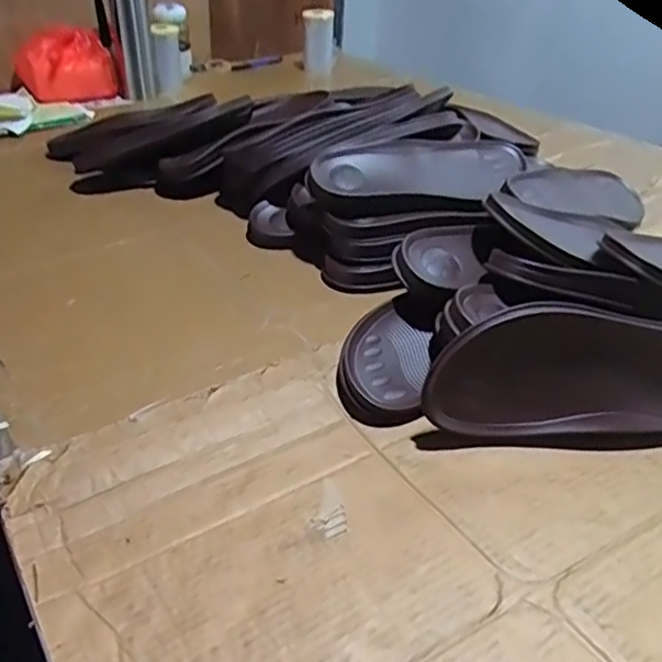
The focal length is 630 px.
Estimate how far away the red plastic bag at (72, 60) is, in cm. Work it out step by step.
Edge pixels: (13, 65), (113, 65)
Real size ~ 18.3 cm
Size in the image = 113 - 13 = 100 px
Distance from the camera = focal length * real size / size in the image = 630 * 18.3 / 100 = 115.3 cm
